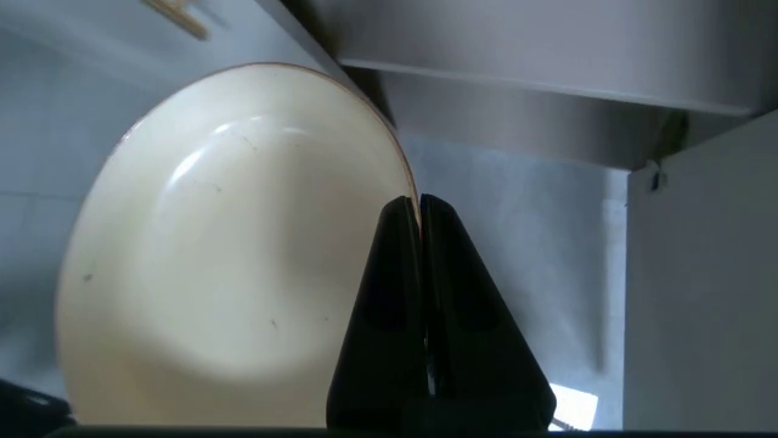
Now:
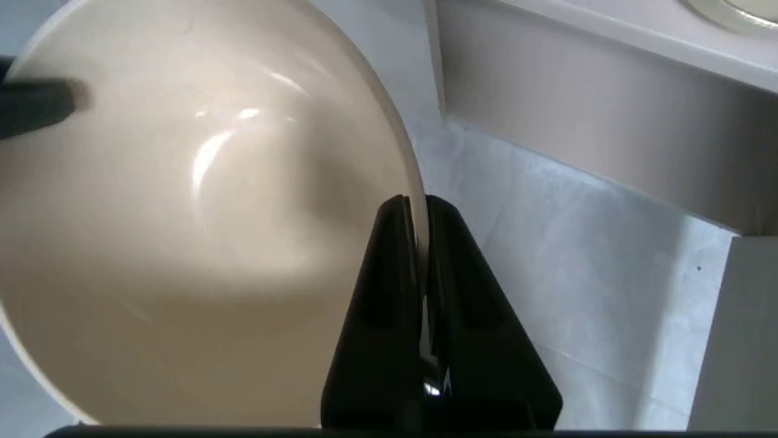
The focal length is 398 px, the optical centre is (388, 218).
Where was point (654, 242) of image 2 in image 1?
[586, 193]
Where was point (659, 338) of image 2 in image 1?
[605, 268]
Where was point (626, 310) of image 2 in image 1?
[575, 252]
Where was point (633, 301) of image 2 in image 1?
[579, 243]
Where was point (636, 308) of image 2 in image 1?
[582, 248]
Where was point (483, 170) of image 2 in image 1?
[444, 165]
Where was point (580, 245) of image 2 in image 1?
[529, 207]
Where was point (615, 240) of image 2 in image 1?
[556, 198]
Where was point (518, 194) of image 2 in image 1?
[475, 178]
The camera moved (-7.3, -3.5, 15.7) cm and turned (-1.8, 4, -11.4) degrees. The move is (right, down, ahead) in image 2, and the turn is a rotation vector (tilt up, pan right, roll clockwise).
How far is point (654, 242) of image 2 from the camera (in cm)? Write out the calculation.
Same point in image 1: (586, 193)
Lens distortion: small
Corrected for the turn = (586, 193) rotated by (1.8, -4, 11.4) degrees = (555, 217)
Parallax in x = 555 − 654 = -99 px
Pixels from centre = 555 − 388 = 167 px
Depth = (focal length × move right − pixels from centre × move ahead) / parallax = (398 × (-7.3) − 167 × 15.7) / (-99) = (-2905.4 − 2621.9) / (-99) = -5527.3 / (-99) = 55.8 cm
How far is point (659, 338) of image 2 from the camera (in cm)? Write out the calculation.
Same point in image 1: (605, 268)
Lens distortion: small
Corrected for the turn = (605, 268) rotated by (1.8, -4, 11.4) degrees = (557, 292)
Parallax in x = 557 − 659 = -102 px
Pixels from centre = 557 − 388 = 169 px
Depth = (focal length × move right − pixels from centre × move ahead) / parallax = (398 × (-7.3) − 169 × 15.7) / (-102) = (-2905.4 − 2653.3) / (-102) = -5558.7 / (-102) = 54.5 cm
